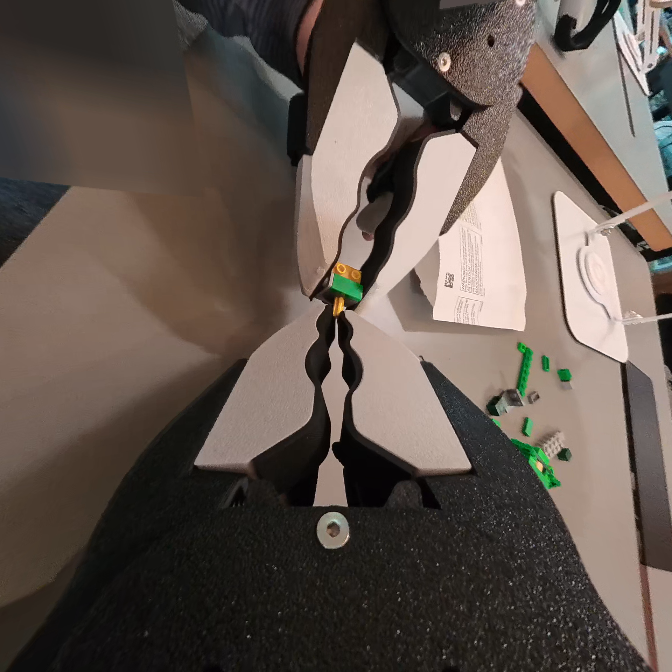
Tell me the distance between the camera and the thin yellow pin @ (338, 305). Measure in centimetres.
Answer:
12.9 cm.
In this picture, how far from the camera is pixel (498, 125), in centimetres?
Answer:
12.8 cm.
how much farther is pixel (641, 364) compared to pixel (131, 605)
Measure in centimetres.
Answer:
39.6 cm.
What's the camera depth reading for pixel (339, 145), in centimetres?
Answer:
10.9 cm.
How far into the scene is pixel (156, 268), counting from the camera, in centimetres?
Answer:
14.1 cm.
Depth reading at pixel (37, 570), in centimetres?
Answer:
10.3 cm.
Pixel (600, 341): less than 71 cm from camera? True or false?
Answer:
True.
